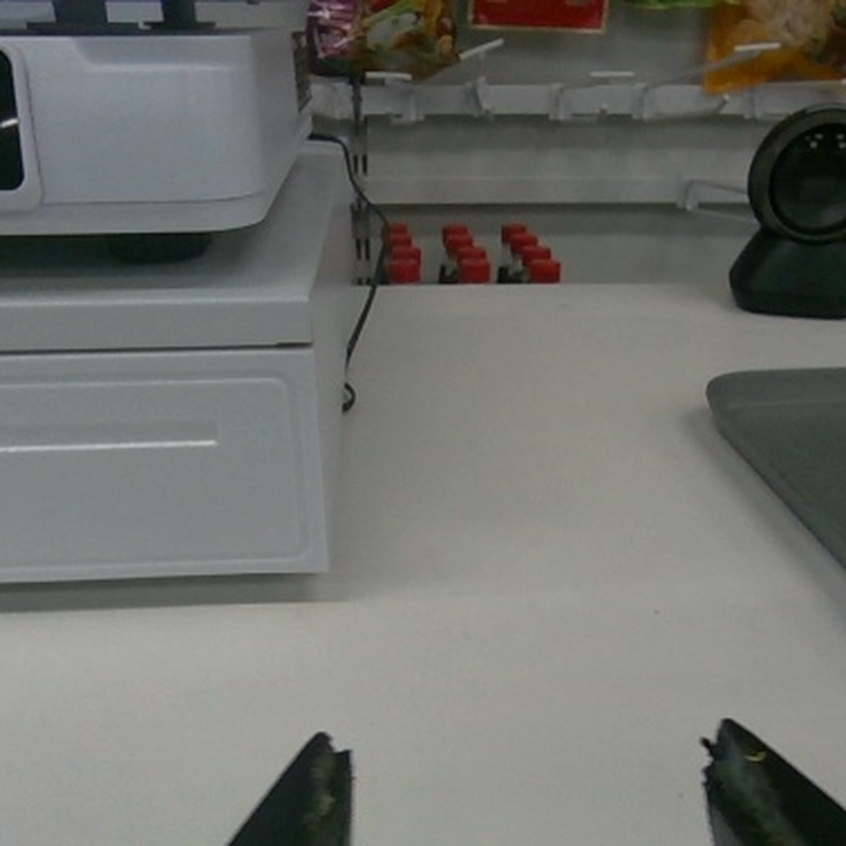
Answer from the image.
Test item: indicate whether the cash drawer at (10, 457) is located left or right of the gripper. left
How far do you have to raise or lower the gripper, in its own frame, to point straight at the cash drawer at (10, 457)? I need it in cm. down: 4.9 cm
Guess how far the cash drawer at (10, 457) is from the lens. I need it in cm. about 28.4 cm
